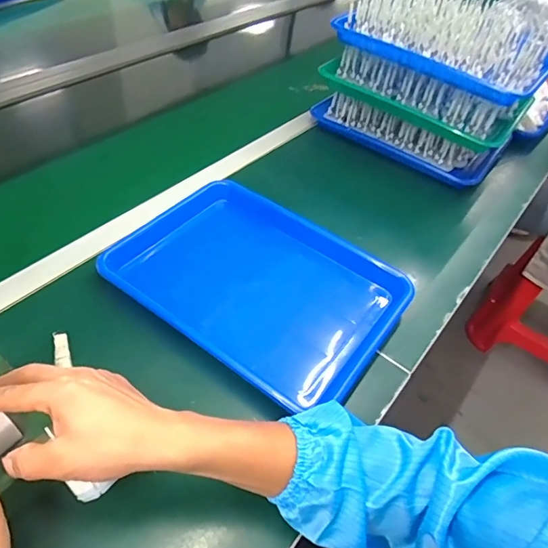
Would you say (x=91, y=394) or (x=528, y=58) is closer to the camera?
(x=91, y=394)

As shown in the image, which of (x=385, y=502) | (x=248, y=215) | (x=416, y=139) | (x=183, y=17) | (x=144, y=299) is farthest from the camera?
(x=183, y=17)

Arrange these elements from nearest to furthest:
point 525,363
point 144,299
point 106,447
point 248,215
point 106,447 → point 144,299 → point 248,215 → point 525,363

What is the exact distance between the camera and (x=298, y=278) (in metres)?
0.574

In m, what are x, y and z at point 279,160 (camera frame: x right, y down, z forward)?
(0.009, -0.194, 0.767)

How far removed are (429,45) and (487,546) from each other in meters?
0.680

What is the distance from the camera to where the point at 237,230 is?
61.0cm

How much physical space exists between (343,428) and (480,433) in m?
1.220

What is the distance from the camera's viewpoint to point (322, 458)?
0.339 meters

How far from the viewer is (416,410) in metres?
1.363

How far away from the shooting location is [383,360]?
20.58 inches

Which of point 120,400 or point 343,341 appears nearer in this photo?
point 120,400

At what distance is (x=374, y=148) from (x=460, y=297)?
1.095 feet

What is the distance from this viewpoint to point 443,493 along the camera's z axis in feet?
1.066

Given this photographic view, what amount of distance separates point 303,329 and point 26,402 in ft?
0.996

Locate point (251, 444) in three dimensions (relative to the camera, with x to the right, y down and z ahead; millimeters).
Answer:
(-17, 128, 331)

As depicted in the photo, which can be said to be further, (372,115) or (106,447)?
(372,115)

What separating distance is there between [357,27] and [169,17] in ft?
6.040

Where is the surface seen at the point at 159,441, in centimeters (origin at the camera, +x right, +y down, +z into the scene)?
(-8.2, 12.1, 31.4)

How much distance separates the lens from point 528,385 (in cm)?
141.9

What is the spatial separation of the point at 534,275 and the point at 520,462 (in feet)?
3.607

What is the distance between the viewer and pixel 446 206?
793mm

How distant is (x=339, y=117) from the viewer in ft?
2.833
